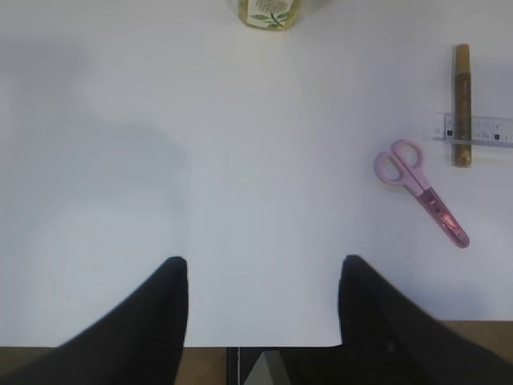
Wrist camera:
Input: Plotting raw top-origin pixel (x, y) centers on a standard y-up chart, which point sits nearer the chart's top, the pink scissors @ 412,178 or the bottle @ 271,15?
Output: the pink scissors
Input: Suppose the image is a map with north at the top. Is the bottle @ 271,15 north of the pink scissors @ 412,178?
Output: yes
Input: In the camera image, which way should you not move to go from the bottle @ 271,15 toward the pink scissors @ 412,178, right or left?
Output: left
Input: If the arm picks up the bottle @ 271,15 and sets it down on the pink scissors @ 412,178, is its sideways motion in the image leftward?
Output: no
